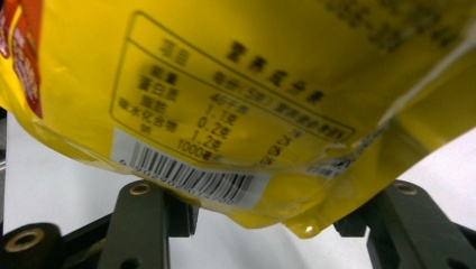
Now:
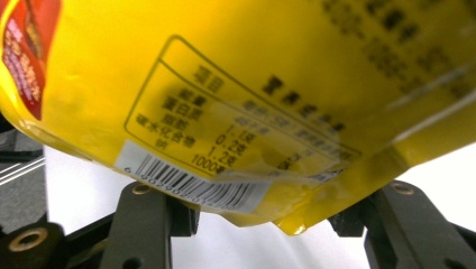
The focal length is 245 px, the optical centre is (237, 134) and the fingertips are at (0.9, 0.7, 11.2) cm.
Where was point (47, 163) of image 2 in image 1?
[8, 168]
